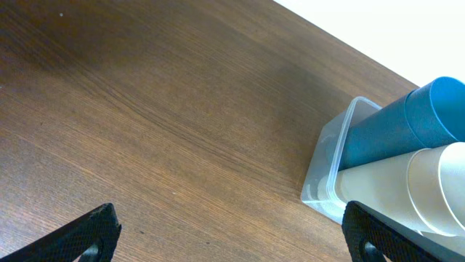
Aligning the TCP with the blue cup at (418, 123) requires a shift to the right.
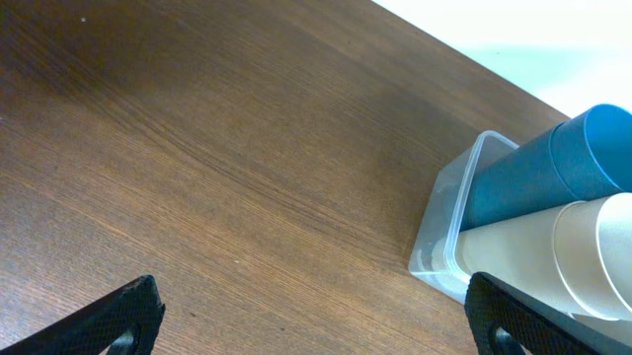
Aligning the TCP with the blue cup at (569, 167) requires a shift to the right.
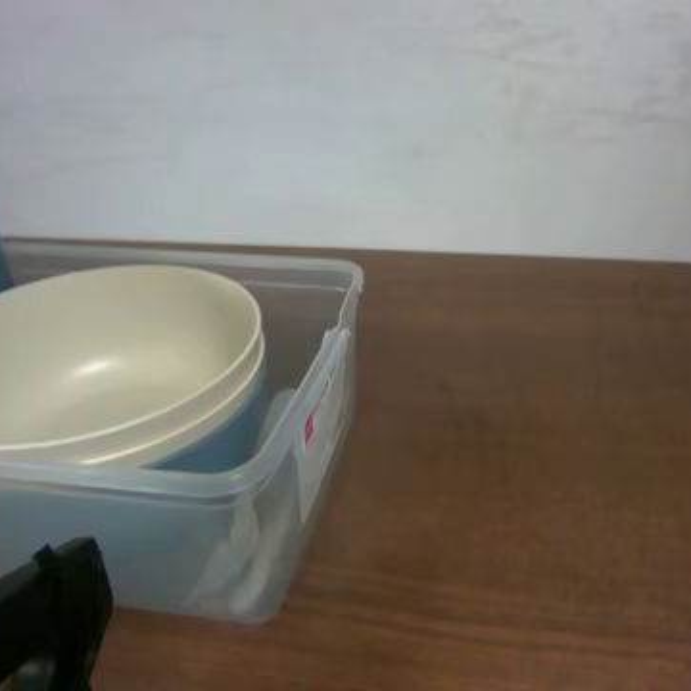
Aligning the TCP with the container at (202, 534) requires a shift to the left.
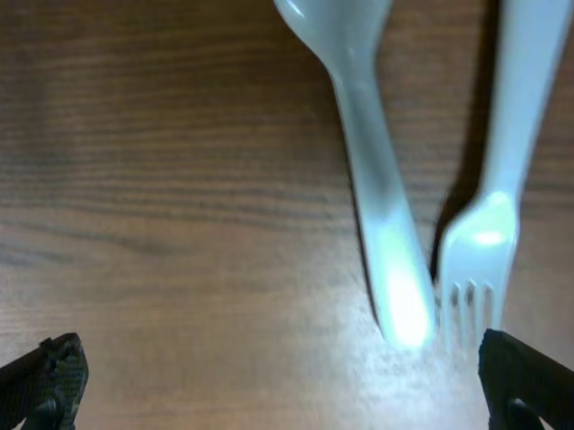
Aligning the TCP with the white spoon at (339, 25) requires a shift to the right.
